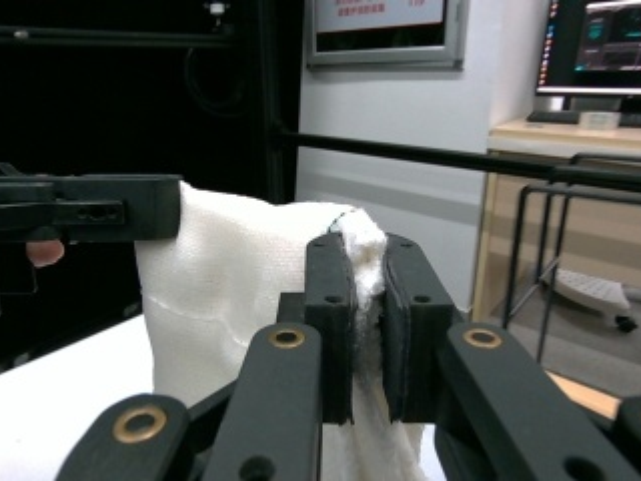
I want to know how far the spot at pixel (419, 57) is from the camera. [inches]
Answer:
55.6 inches.
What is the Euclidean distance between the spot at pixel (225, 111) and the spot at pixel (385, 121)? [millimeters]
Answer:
584 millimeters.
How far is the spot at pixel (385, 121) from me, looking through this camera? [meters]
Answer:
1.583 meters.
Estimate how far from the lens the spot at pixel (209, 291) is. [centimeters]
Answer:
16.4 centimeters.
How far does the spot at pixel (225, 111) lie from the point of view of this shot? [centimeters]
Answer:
158.3 centimeters.
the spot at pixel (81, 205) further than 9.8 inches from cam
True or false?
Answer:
False.
